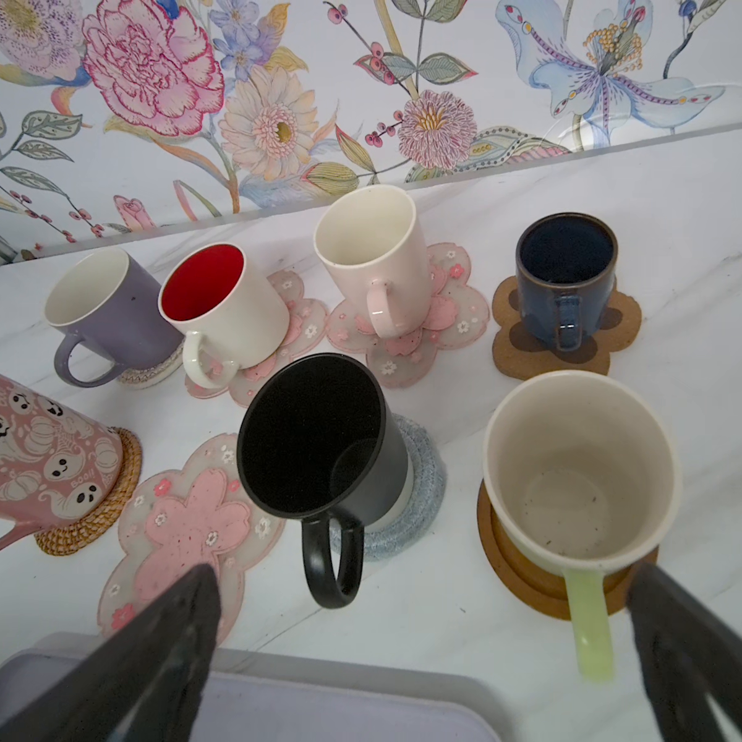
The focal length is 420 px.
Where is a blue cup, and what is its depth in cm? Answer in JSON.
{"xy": [568, 243], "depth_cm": 29.6}
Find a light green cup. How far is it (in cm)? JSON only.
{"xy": [560, 421], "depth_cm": 23.0}
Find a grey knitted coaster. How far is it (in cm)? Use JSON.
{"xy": [404, 532], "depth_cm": 28.9}
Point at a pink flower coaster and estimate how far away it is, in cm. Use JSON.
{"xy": [189, 521], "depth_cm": 33.9}
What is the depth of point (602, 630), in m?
0.161
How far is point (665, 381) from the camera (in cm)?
30.1
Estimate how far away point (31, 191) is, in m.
0.585
